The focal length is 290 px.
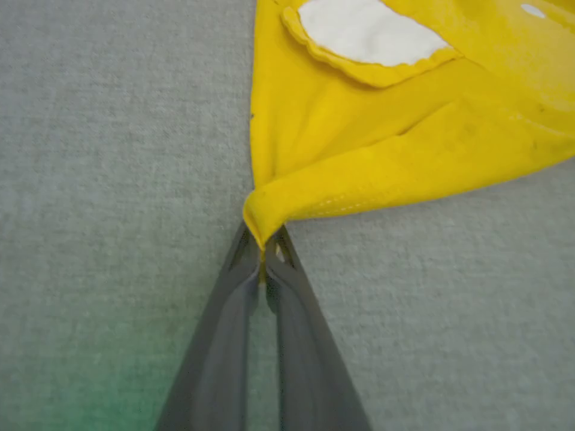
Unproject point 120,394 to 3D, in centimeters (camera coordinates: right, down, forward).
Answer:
(-4.9, 5.3, 8.0)

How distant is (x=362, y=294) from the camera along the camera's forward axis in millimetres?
103

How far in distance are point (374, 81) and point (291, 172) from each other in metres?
0.06

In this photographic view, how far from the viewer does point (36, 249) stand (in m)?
0.09

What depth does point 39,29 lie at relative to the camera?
0.12 meters

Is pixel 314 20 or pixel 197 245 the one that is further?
pixel 314 20

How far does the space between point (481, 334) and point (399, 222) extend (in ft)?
0.15

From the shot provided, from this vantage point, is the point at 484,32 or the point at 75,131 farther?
the point at 484,32

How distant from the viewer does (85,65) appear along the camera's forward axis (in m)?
0.11

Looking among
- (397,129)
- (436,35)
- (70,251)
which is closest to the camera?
(70,251)

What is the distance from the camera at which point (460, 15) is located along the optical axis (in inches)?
6.29

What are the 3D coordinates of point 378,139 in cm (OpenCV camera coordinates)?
(3.7, -3.1, 12.3)

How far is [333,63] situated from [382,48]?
0.091 ft

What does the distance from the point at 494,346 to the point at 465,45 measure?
0.14 m

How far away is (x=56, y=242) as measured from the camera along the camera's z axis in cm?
8.8

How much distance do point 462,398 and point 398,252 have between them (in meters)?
0.05

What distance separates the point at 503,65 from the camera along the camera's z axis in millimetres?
156

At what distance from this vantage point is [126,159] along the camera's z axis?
0.10 meters

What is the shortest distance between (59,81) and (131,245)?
0.08 m

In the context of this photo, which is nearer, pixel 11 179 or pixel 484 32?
pixel 11 179

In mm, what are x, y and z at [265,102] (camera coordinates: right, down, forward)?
(-9, -47, 120)

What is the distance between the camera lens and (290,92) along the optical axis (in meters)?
0.12

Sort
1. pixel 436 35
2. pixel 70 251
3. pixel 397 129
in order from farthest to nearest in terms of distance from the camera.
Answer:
pixel 436 35
pixel 397 129
pixel 70 251
